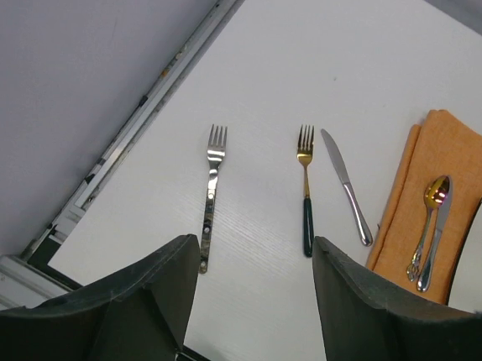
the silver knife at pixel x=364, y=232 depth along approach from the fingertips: 189 mm
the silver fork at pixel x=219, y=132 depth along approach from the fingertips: 301 mm
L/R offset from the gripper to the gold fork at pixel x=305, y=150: right 61 mm
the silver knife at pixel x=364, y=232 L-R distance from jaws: right 147 mm
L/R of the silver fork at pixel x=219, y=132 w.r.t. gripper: left
